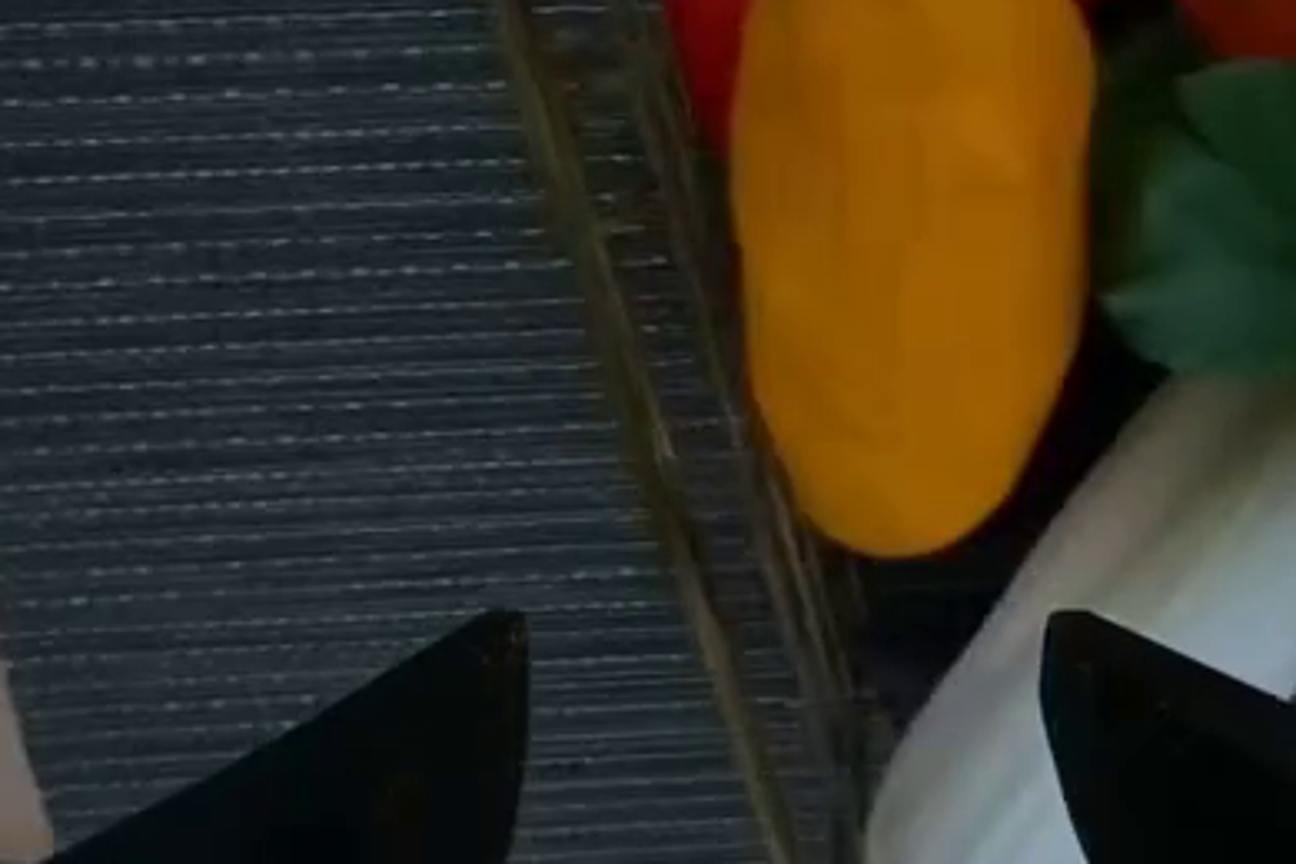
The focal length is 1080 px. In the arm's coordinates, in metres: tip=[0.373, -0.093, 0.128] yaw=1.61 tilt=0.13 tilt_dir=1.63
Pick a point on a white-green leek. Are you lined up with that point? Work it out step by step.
White-green leek: at (998, 815)
Going straight down, the gripper lands at: (666, 359)
Gap right in the picture ≈ 0.041 m
Gap up in the picture ≈ -0.050 m
Picture right, in the arm's axes = (cos(yaw), sin(yaw)) = (cos(1.61), sin(1.61)) = (-0.039, 0.999)
Picture up, in the arm's axes = (-sin(yaw), cos(yaw)) = (-0.999, -0.039)
Move = gap right × picture right + gap up × picture up = 0.041 × (-0.039, 0.999) + (-0.050) × (-0.999, -0.039) = (0.048, 0.043) m
Target = tip + move = (0.373, -0.093) + (0.048, 0.043) = (0.421, -0.050) m
Distance to move = √(0.048² + 0.043²) = 0.064 m
Lined up (within 0.02 m)? 0.064 ≥ 0.02, so no
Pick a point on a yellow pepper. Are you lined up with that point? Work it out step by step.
Yellow pepper: at (908, 204)
Going straight down, the gripper lands at: (666, 359)
Gap right in the picture ≈ 0.023 m
Gap up in the picture ≈ 0.041 m
Picture right, in the arm's axes = (cos(yaw), sin(yaw)) = (cos(1.61), sin(1.61)) = (-0.039, 0.999)
Picture up, in the arm's axes = (-sin(yaw), cos(yaw)) = (-0.999, -0.039)
Move = gap right × picture right + gap up × picture up = 0.023 × (-0.039, 0.999) + 0.041 × (-0.999, -0.039) = (-0.042, 0.021) m
Target = tip + move = (0.373, -0.093) + (-0.042, 0.021) = (0.331, -0.072) m
Distance to move = √((-0.042)² + 0.021²) = 0.047 m
Lined up (within 0.02 m)? 0.047 ≥ 0.02, so no
